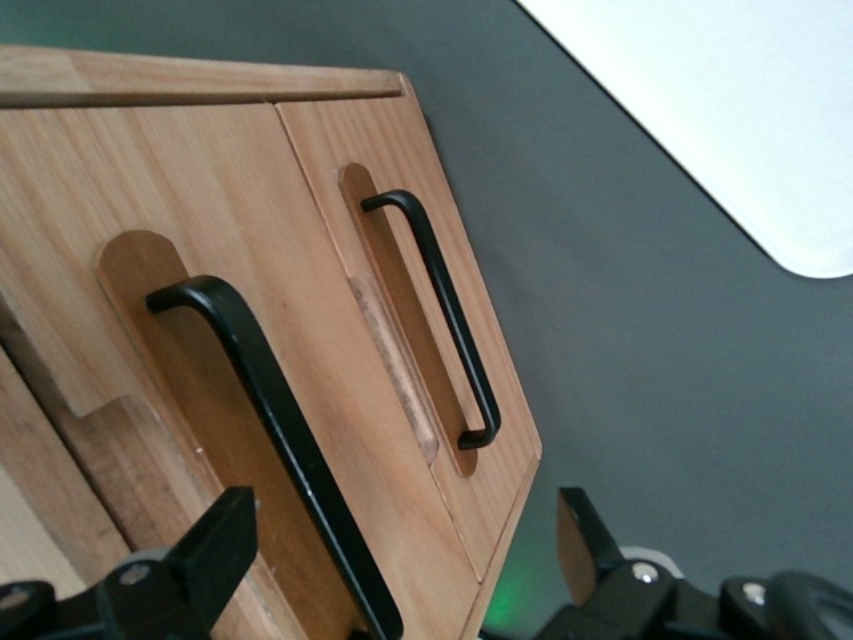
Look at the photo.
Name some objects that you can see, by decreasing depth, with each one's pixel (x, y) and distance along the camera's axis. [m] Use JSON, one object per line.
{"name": "white board", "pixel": [753, 99], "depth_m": 0.304}
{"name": "wooden cabinet", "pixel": [123, 178], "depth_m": 0.177}

